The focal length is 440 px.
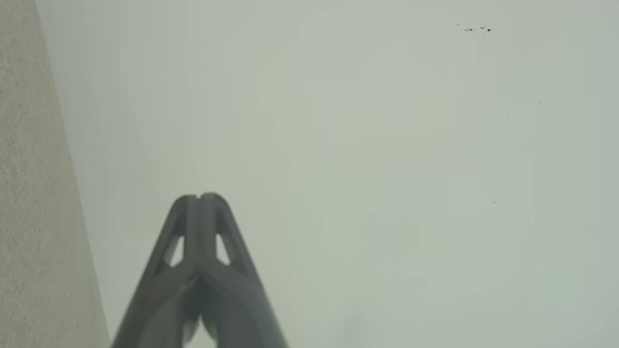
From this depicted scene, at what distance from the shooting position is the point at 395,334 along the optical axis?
1.013 metres

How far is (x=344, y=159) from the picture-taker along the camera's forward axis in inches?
28.38

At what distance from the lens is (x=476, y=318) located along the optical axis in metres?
1.014

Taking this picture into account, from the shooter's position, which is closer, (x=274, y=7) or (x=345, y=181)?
(x=274, y=7)

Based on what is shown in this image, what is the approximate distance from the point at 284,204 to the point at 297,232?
0.233ft

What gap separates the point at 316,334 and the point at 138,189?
529mm

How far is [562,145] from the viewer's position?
78.0 cm

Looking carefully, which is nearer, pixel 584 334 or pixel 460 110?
pixel 460 110

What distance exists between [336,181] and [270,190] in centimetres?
10.9

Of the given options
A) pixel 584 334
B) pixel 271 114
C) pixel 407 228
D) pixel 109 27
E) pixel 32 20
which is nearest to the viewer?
pixel 32 20

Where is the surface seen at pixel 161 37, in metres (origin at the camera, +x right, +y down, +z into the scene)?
(-0.194, -0.183, 0.556)

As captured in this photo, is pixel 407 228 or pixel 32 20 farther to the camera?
pixel 407 228

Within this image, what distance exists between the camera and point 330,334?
988mm

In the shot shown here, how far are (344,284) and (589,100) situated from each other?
1.650 ft

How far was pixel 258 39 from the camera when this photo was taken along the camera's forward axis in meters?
0.583

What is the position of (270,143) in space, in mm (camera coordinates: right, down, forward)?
(-60, -47, 682)

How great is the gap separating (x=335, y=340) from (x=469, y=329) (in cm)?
28.9

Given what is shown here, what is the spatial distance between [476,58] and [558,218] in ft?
1.250

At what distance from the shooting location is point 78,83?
1.866 ft

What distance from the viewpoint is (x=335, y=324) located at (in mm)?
967

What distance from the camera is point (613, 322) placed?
1.075 metres

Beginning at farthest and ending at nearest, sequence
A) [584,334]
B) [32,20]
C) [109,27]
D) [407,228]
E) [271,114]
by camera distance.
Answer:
[584,334] → [407,228] → [271,114] → [109,27] → [32,20]

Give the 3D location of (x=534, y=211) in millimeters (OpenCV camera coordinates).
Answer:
(387, 65, 852)
